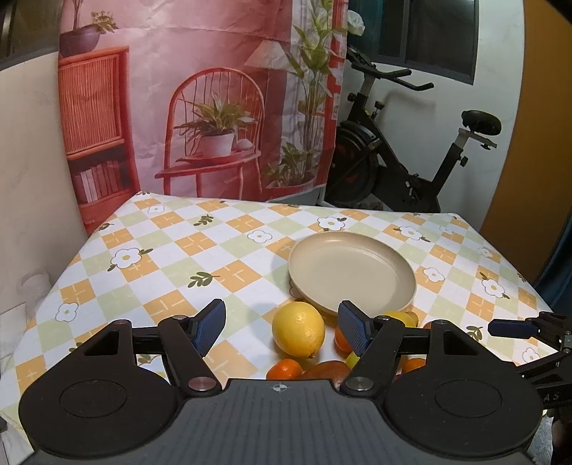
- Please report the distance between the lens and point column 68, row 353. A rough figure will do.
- around 9 inches
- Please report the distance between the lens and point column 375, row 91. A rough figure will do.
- around 56 inches
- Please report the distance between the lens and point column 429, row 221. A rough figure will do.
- around 23 inches
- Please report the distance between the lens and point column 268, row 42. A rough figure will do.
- around 32 inches
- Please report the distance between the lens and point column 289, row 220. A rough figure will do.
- around 21 inches
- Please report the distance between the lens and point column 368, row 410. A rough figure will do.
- around 2 inches
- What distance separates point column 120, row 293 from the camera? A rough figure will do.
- around 13 inches
